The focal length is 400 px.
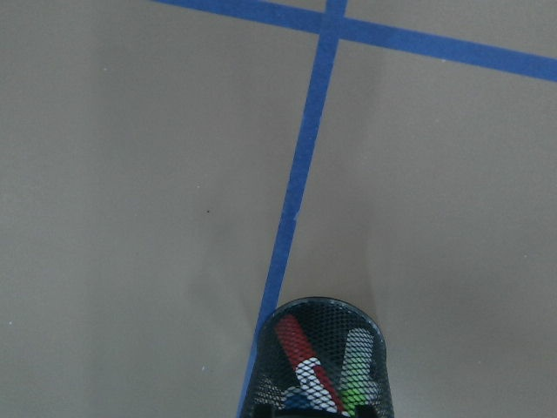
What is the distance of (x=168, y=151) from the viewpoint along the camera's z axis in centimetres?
23.4

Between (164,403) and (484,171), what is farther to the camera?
(164,403)

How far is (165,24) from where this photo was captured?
211 millimetres

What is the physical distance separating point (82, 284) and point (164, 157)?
0.112 meters

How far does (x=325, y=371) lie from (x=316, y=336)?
22mm

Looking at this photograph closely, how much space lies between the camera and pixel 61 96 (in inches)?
9.12

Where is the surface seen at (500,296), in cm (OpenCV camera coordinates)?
(13.0, 5.2, 23.4)

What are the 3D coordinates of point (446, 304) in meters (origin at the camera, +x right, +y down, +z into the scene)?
(0.101, 0.058, 0.241)

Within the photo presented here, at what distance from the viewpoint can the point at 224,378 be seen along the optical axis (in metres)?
0.282

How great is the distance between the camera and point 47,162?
0.246 m

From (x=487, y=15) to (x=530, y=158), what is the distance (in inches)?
2.97

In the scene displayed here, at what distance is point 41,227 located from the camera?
262 mm

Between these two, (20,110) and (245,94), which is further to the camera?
(20,110)

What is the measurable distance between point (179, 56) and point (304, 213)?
110mm

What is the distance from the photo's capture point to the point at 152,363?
286 mm

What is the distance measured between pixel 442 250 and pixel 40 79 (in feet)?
0.823

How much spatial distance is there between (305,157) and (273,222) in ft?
0.143

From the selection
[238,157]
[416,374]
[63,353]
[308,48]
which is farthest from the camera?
[63,353]

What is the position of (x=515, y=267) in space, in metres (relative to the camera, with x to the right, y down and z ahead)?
(0.135, 0.034, 0.228)

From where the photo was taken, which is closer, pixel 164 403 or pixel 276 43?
pixel 276 43

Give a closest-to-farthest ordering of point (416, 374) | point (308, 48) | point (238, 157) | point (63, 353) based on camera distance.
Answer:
point (308, 48), point (238, 157), point (416, 374), point (63, 353)

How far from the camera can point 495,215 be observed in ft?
0.721

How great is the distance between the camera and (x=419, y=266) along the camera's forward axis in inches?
9.27
